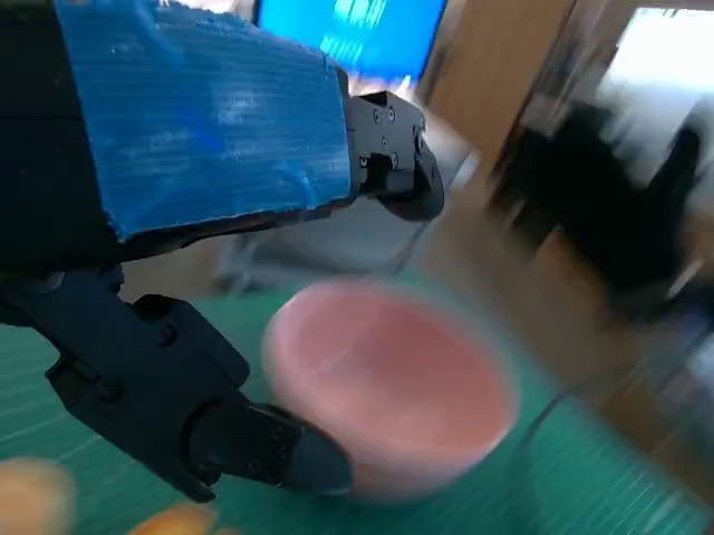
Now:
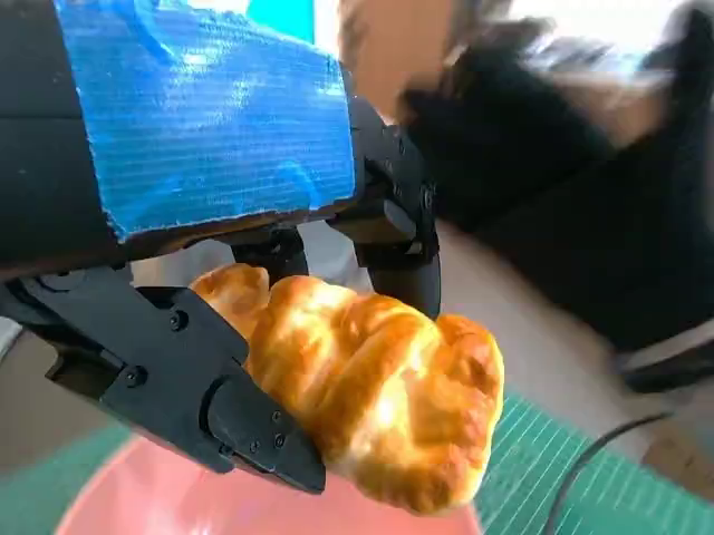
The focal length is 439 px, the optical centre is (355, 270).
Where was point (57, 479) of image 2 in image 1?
[221, 308]
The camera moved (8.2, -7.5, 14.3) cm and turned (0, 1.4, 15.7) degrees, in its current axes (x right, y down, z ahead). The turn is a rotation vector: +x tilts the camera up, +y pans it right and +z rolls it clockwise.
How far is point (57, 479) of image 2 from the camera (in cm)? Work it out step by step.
Match in image 1: (221, 308)
Lens distortion: small
With the camera's turn undone = (221, 308) rotated by (0, -1.4, -15.7) degrees = (225, 345)
Parallax in x = 225 − 57 = 168 px
Pixels from centre = 225 − 355 = -130 px
Depth = (focal length × move right − pixels from centre × move ahead) ÷ parallax = (439 × 8.2 − (-130) × 14.3) ÷ 168 = (3599.8 − (-1859)) ÷ 168 = 5458.8 ÷ 168 = 32.5 cm
